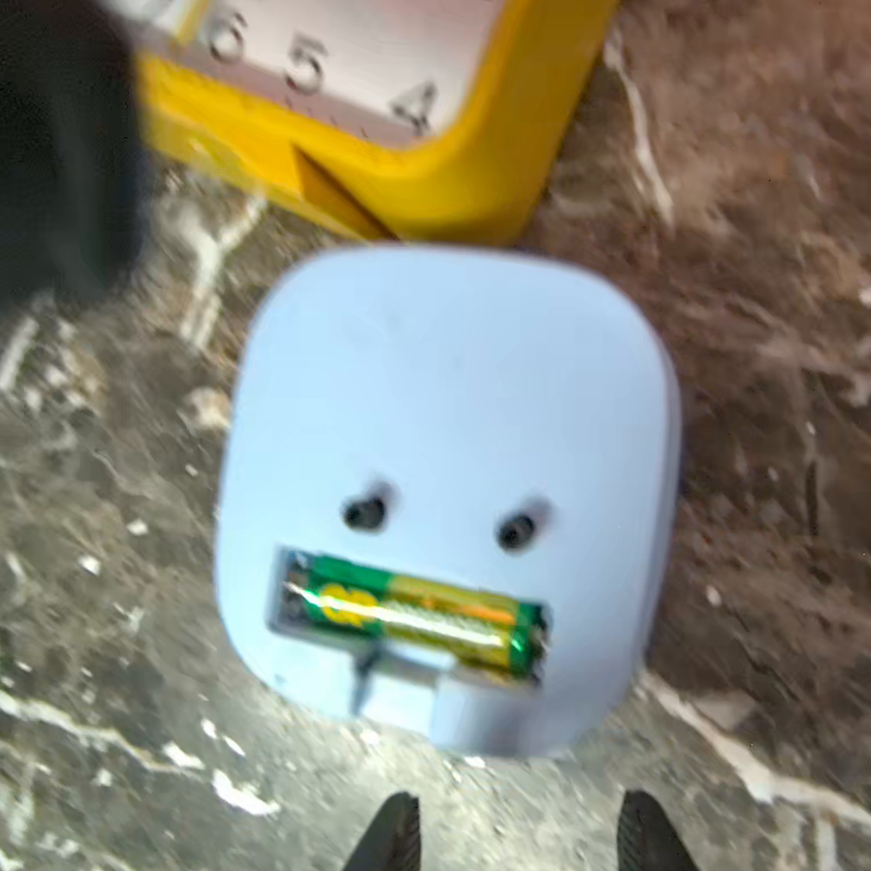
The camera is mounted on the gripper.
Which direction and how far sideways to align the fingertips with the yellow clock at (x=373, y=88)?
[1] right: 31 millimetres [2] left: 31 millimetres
[2]
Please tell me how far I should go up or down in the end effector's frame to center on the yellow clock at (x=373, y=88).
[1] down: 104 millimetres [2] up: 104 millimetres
[2]
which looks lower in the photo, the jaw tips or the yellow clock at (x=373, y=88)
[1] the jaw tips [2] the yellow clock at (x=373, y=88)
[1]
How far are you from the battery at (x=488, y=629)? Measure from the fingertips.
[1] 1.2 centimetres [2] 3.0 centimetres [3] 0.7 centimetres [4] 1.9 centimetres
[2]
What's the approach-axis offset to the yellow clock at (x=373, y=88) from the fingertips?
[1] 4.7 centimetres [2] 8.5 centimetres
[2]
